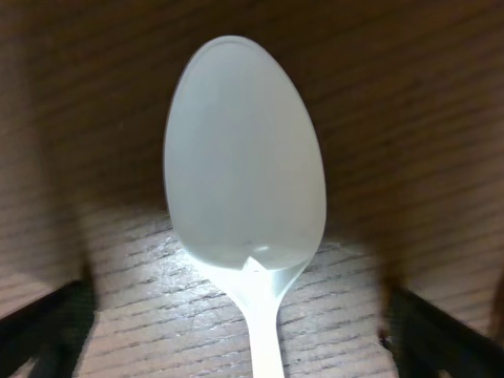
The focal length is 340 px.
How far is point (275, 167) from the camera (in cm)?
8.1
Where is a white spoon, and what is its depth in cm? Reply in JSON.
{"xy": [244, 173], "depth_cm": 8.2}
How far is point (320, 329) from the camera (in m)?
0.099
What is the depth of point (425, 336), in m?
0.073
